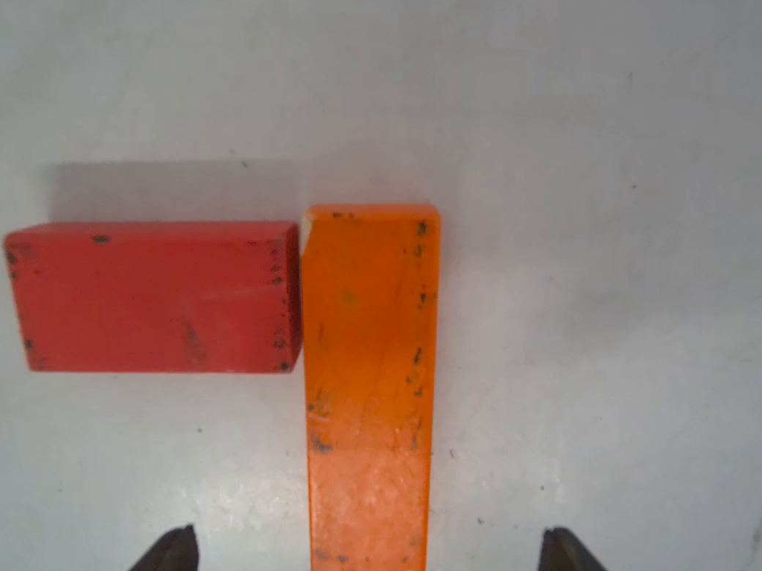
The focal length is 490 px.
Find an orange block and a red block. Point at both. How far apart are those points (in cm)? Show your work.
Orange block: pixel (369, 399), depth ≈ 10.5 cm
Red block: pixel (151, 296), depth ≈ 10.2 cm
Gap across the image ≈ 5.0 cm
Depth gap = 10.5 − 10.2 = 0.3 cm
Total distance = √(gap across the image² + depth gap²) = √(5.0² + 0.3²) = 5.0 cm
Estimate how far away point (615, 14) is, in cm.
9.9
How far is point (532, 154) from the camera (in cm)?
10.6
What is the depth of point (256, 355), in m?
0.10
